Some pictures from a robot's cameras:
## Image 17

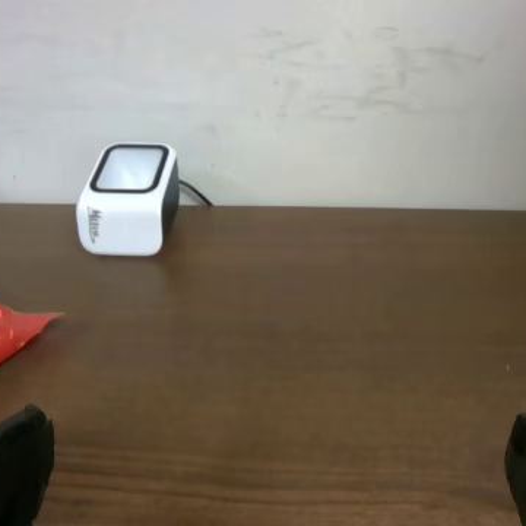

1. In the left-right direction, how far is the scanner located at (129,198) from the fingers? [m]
0.16 meters to the left, approximately.
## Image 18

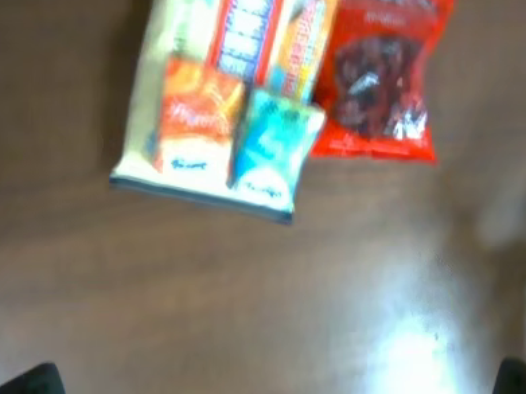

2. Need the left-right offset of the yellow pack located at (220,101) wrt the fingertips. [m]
Best guess: 0.04 meters to the left.
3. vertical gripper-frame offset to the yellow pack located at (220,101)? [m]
Estimate: 0.02 meters up.
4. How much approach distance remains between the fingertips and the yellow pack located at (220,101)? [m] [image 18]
Approximately 0.23 meters.
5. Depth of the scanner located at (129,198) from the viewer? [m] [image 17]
Roughly 0.49 meters from the viewpoint.
